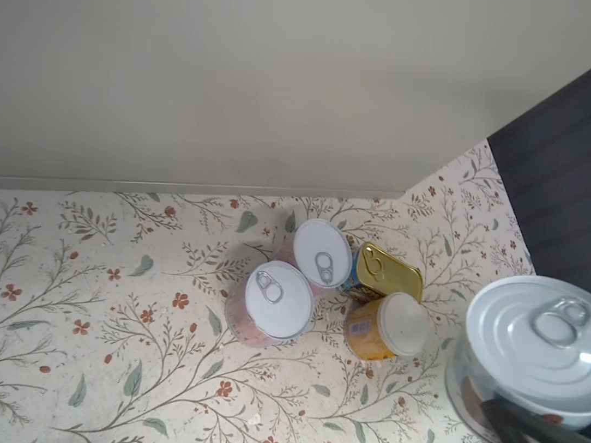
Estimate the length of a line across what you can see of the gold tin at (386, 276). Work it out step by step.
Physical size ≈ 6.1 cm
Edge pixels: (374, 299), (397, 258)
Size in the image = √((397 - 374)² + (299 - 258)²) = 47 px
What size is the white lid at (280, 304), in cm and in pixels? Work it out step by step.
Physical size ≈ 7.2 cm
Edge pixels: (264, 264), (294, 336)
Size in the image = √((294 - 264)² + (336 - 264)²) = 78 px
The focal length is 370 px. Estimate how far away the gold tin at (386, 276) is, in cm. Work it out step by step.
Distance = focal length × physical size / size in the image = 370 × 6.1 / 47 = 48.0 cm
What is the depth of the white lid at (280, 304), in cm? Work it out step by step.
Distance = focal length × physical size / size in the image = 370 × 7.2 / 78 = 34.2 cm
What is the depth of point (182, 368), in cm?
36.4
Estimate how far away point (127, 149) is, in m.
0.319
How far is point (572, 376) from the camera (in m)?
0.178
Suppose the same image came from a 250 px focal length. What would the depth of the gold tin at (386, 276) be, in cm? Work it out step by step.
Distance = focal length × physical size / size in the image = 250 × 6.1 / 47 = 32.4 cm
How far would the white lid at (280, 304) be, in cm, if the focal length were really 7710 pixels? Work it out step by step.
Distance = focal length × physical size / size in the image = 7710 × 7.2 / 78 = 711.7 cm
